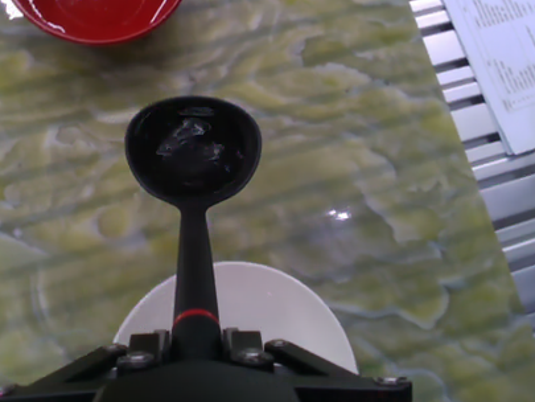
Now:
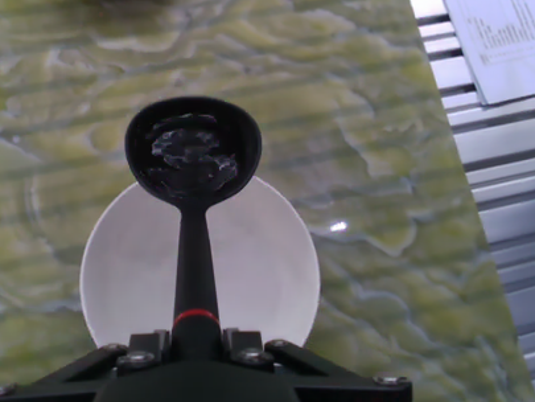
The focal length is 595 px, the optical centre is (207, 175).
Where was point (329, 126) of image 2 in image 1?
[350, 190]
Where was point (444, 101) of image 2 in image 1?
[468, 153]
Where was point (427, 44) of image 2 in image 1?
[446, 92]
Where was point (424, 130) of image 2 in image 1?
[450, 187]
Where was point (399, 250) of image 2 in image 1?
[432, 322]
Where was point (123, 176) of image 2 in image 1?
[135, 263]
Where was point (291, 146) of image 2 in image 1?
[310, 216]
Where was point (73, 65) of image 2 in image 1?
[73, 144]
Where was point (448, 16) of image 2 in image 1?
[466, 60]
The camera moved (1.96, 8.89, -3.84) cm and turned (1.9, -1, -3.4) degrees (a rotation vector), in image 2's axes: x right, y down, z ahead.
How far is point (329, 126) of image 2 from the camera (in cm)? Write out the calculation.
In image 1: (350, 190)
Lens distortion: small
Corrected for the turn = (350, 190) rotated by (-1.9, 1, 3.4) degrees = (360, 219)
Parallax in y = 219 − 126 = 93 px
Pixels from centre = 219 − 175 = 44 px
Depth = (focal length × move down − pixels from centre × move ahead) ÷ parallax = (595 × 8.89 − 44 × (-3.84)) ÷ 93 = (5289.55 − (-168.96)) ÷ 93 = 5458.51 ÷ 93 = 58.7 cm
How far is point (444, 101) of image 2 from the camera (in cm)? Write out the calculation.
In image 1: (468, 153)
Lens distortion: small
Corrected for the turn = (468, 153) rotated by (-1.9, 1, 3.4) degrees = (481, 189)
Parallax in y = 189 − 101 = 88 px
Pixels from centre = 189 − 175 = 14 px
Depth = (focal length × move down − pixels from centre × move ahead) ÷ parallax = (595 × 8.89 − 14 × (-3.84)) ÷ 88 = (5289.55 − (-53.76)) ÷ 88 = 5343.31 ÷ 88 = 60.7 cm
